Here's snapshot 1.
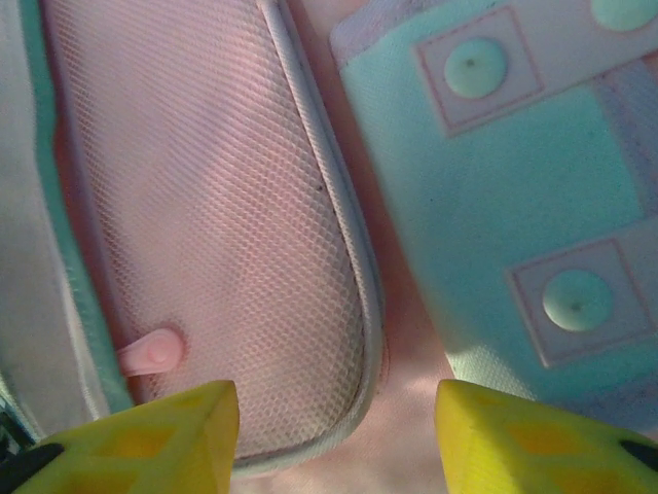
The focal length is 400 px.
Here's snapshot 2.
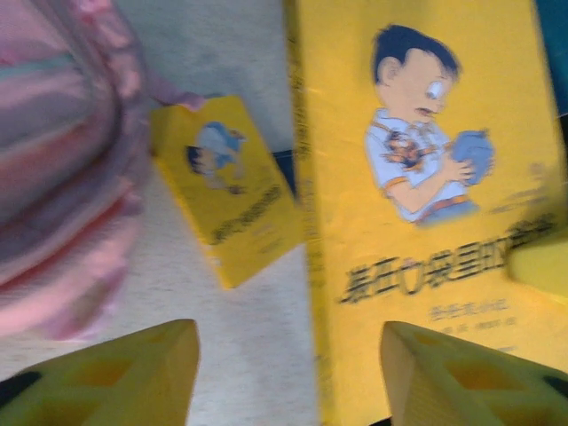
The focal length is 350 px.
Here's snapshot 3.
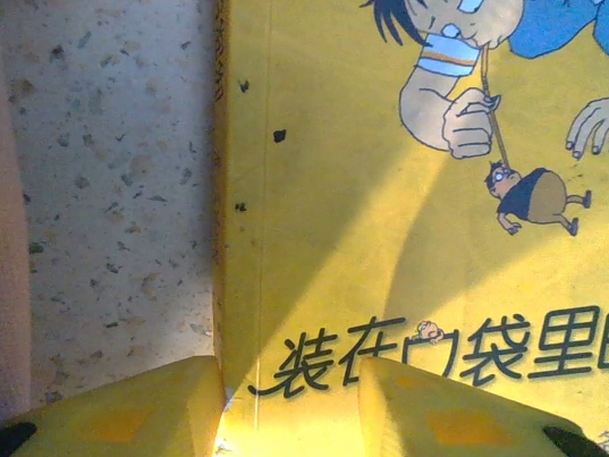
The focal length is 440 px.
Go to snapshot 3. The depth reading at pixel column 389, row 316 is 10.0 centimetres.
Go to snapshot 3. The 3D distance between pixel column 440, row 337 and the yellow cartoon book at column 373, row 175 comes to 4.2 centimetres.
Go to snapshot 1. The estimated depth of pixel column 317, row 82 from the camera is 11.4 centimetres.
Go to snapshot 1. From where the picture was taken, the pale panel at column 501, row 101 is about 9.3 centimetres away.
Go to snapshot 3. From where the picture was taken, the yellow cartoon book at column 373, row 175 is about 9.2 centimetres away.
